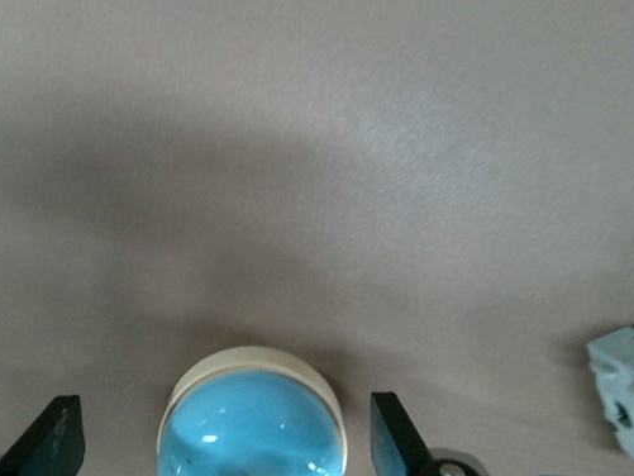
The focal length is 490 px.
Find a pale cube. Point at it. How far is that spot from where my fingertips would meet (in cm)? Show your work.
Where the fingertips would meet: pixel (226, 403), depth ≈ 16.4 cm
Pale cube: pixel (629, 394), depth ≈ 14.9 cm
Forward = object depth - fingertip depth = 14.9 - 16.4 = -1.5 cm
Right of the fingertips ≈ 12.5 cm
Down from the fingertips ≈ -0.8 cm
Total distance = √(forward² + right² + down²) = √((-1.5)² + 12.5² + (-0.8)²) = 12.6 cm
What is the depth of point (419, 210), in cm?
16.1
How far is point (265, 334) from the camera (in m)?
0.17
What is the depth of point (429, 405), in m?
0.17
